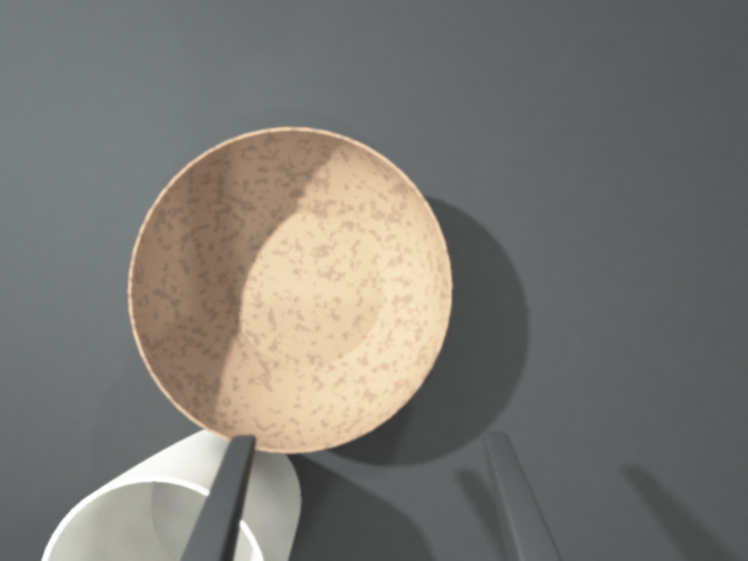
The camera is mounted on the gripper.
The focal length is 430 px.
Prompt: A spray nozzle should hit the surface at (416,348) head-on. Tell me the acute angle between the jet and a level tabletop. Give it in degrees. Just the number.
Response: 31

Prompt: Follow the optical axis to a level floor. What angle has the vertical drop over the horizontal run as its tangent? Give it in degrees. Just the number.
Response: 87

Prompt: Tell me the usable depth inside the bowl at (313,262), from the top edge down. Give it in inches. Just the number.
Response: 1.4

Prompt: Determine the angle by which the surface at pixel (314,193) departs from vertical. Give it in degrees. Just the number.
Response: 52

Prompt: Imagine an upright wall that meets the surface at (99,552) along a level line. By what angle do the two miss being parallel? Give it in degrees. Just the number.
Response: 2

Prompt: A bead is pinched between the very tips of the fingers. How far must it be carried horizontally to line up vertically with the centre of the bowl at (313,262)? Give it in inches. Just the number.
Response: 2.1

